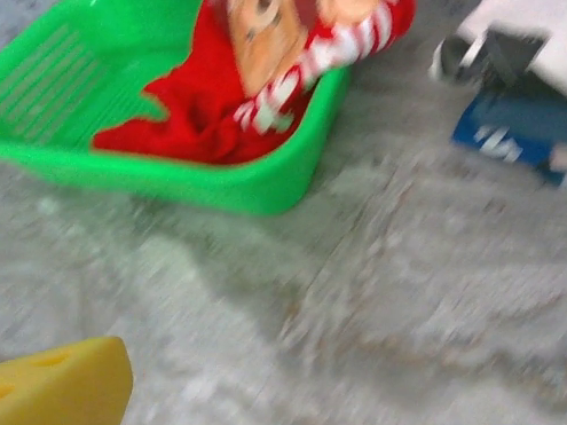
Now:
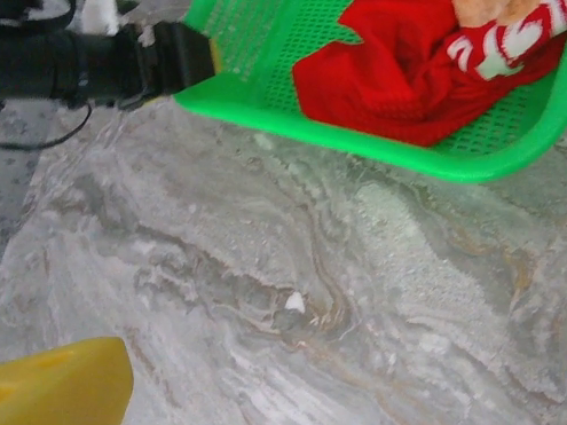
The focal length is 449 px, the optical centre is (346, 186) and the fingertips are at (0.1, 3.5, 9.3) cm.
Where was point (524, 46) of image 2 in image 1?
[285, 94]
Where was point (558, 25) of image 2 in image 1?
[307, 77]
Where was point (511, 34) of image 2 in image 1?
[276, 87]
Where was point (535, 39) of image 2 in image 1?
[293, 88]
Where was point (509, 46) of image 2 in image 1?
[274, 97]
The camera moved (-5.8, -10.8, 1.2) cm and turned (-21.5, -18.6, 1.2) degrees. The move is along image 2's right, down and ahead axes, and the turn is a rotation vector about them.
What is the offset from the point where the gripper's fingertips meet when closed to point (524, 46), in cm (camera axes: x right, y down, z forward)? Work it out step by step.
Same point in image 1: (285, 94)
Lens distortion: small
Without the rotation = (285, 94) rotated by (21.5, 18.6, -1.2) degrees = (432, -110)
Shift in y = -110 - 46 = -156 px
Pixels from centre = -110 - 186 = -296 px
Depth = (focal length * move down - pixels from centre * move ahead) / shift = (449 * (-10.8) - (-296) * 1.2) / (-156) = (-4849.2 - (-355.2)) / (-156) = -4494 / (-156) = 28.8 cm
Right of the camera = (x - centre x) * depth / focal length = (524 - 346) * 28.8 / 449 = 11.4 cm
Down from the camera = (y - centre y) * depth / focal length = (46 - 186) * 28.8 / 449 = -9.0 cm
Offset = (right, down, depth) - fingertips = (11.4, -9.0, 28.8) - (0.1, 3.5, 9.3) = (11.3, -12.5, 19.5) cm
Would the fingertips close on that exact spot? no
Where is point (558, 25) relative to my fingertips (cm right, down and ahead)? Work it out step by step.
Same point in image 1: (307, 77)
Lens distortion: small
Without the rotation = (307, 77) rotated by (21.5, 18.6, -1.2) degrees = (459, -138)
Shift in y = -138 - 25 = -163 px
Pixels from centre = -138 - 186 = -324 px
Depth = (focal length * move down - pixels from centre * move ahead) / shift = (449 * (-10.8) - (-324) * 1.2) / (-163) = (-4849.2 - (-388.8)) / (-163) = -4460.4 / (-163) = 27.4 cm
Right of the camera ~ 13.1 cm
Down from the camera ~ -9.9 cm
Offset = (right, down, depth) - fingertips = (13.1, -9.9, 27.4) - (0.1, 3.5, 9.3) = (13.0, -13.4, 18.1) cm
Would the fingertips close on that exact spot? no
